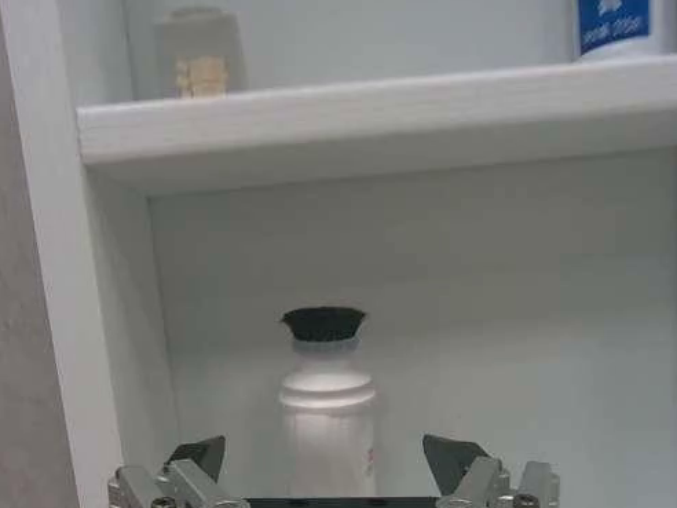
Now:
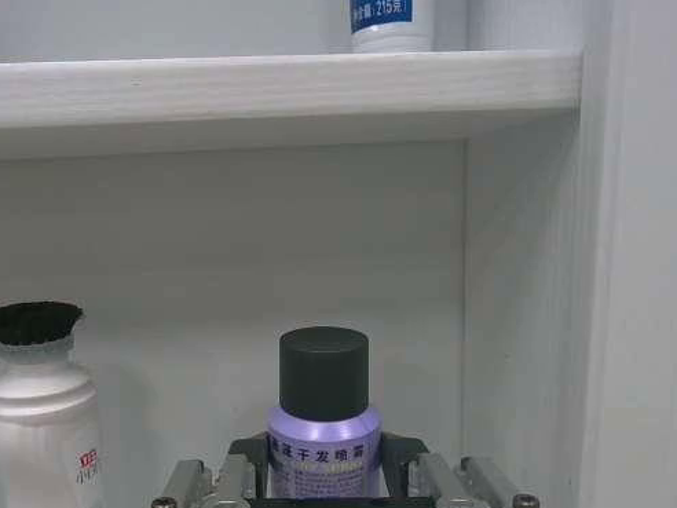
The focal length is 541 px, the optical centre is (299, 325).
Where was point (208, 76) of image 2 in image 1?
[542, 84]
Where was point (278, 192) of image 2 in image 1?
[508, 205]
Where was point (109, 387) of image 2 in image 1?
hidden
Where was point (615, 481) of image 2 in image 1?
out of view
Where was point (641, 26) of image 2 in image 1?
out of view
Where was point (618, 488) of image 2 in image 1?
out of view
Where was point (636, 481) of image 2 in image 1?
out of view
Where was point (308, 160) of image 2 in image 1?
[536, 174]
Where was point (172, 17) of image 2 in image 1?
[412, 51]
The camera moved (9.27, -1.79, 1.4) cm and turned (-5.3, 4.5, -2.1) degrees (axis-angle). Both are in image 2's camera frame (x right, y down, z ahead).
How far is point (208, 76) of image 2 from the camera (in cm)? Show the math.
Match in image 1: (542, 84)
Lens distortion: small
Corrected for the turn = (542, 84) rotated by (5.3, -4.5, 2.1) degrees = (512, 39)
Disparity in x = 512 - 208 = 304 px
Pixels from centre = 512 - 299 = 213 px
Depth = (focal length * move right - pixels from centre * move ahead) / disparity = (541 * 9.27 - 213 * 1.4) / 304 = (5015.07 - 298.2) / 304 = 4716.87 / 304 = 15.5 cm
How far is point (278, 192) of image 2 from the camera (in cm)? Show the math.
Match in image 1: (508, 205)
Lens distortion: small
Corrected for the turn = (508, 205) rotated by (5.3, -4.5, 2.1) degrees = (470, 162)
Disparity in x = 470 - 278 = 192 px
Pixels from centre = 470 - 299 = 171 px
Depth = (focal length * move right - pixels from centre * move ahead) / disparity = (541 * 9.27 - 171 * 1.4) / 192 = (5015.07 - 239.4) / 192 = 4775.67 / 192 = 24.9 cm
